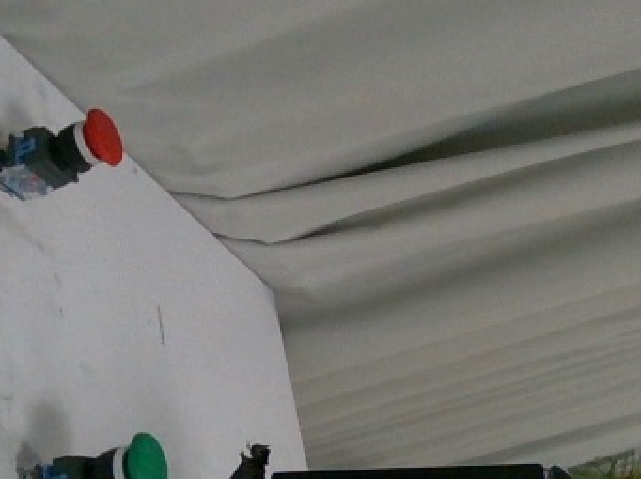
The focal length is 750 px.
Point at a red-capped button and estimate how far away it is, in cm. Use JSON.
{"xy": [102, 136], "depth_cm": 47.6}
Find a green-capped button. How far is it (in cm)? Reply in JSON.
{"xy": [143, 459], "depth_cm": 41.5}
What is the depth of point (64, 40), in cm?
53.4
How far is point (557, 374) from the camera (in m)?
1.429
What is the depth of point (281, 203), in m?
0.785
